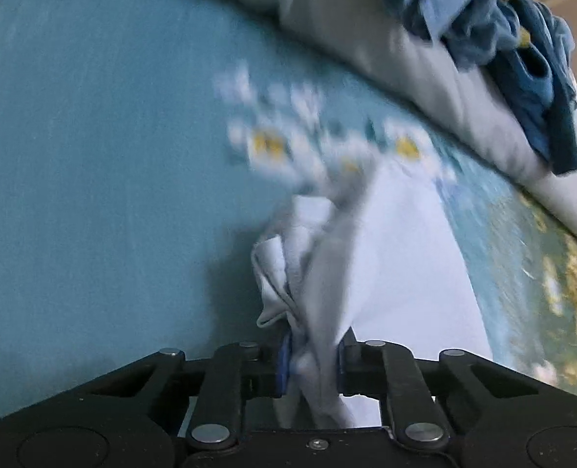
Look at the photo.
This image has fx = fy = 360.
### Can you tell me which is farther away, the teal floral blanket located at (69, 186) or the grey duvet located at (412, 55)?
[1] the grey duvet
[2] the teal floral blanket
1

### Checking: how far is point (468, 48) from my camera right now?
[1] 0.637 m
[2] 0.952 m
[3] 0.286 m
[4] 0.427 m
3

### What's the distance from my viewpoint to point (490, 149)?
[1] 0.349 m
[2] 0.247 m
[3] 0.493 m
1

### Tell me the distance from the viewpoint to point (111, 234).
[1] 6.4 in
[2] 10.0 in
1

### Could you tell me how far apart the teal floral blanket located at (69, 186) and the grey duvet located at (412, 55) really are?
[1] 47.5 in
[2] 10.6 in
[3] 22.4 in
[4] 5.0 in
2

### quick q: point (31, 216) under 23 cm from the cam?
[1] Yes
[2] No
1

